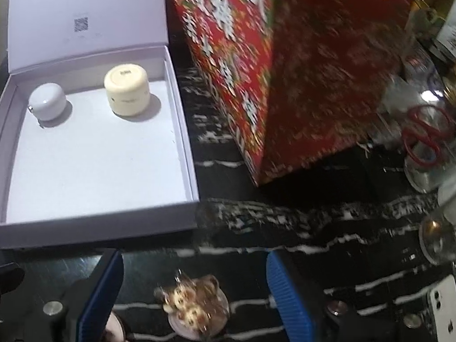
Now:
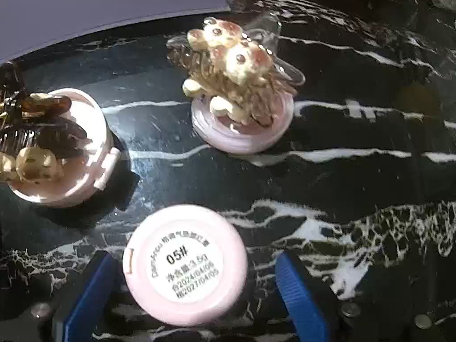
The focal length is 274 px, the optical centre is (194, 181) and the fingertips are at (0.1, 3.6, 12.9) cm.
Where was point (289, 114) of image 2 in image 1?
[227, 313]
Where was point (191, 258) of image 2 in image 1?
out of view
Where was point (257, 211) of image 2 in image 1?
out of view
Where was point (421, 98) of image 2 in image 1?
[338, 273]
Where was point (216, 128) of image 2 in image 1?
[182, 328]
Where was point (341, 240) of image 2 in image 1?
out of view
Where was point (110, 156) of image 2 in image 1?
out of view
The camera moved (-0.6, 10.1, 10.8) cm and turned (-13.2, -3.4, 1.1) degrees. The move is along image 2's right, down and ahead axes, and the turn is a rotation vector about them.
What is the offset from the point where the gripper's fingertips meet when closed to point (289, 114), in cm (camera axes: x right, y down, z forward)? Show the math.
Match in image 1: (227, 313)
Lens distortion: too large to triangulate
Depth ≈ 13.0 cm
Right of the camera ≈ 4.8 cm
Down from the camera ≈ -3.4 cm
From the fingertips = (right, down, depth) - fingertips = (4.8, -3.4, 13.0) - (0.1, 3.6, 12.9) = (4.7, -7.0, 0.1) cm
Is that point where the fingertips would close? no
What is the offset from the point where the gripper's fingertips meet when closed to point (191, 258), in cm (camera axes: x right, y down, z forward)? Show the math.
Match in image 1: out of view, so can't triangulate
Depth ≈ 10.0 cm
Right of the camera = (x - centre x) * depth / focal length = (191 - 194) * 10.0 / 274 = -0.1 cm
Down from the camera = (y - centre y) * depth / focal length = (258 - 181) * 10.0 / 274 = 2.8 cm
From the fingertips = (right, down, depth) - fingertips = (-0.1, 2.8, 10.0) - (0.1, 3.6, 12.9) = (-0.2, -0.8, -2.9) cm
Is that point where the fingertips would close? maybe
